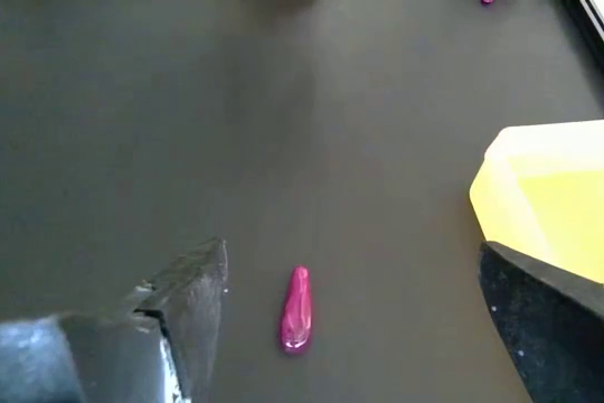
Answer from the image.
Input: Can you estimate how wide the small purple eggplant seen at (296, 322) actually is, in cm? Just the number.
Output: 1.8
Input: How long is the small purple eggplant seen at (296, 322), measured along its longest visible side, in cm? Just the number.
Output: 5.5
